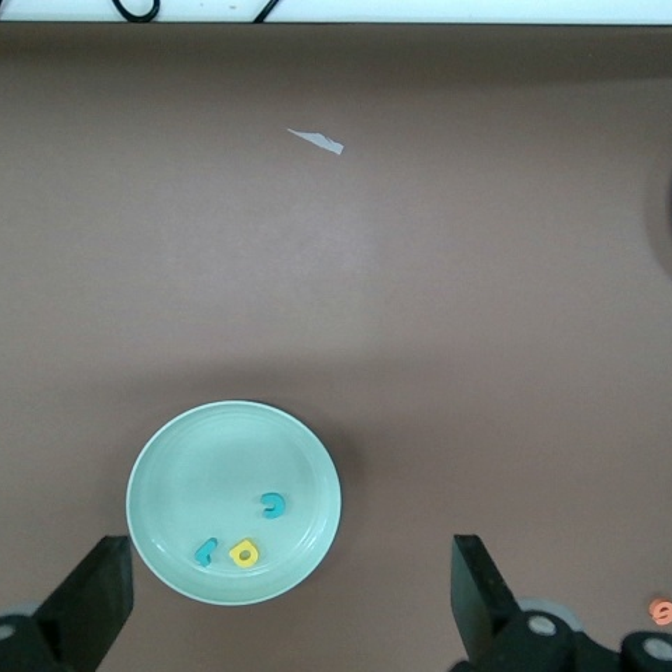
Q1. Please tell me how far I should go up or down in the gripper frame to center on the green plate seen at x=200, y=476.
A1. 3.9 in down

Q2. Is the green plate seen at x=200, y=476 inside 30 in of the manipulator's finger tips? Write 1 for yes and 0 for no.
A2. 1

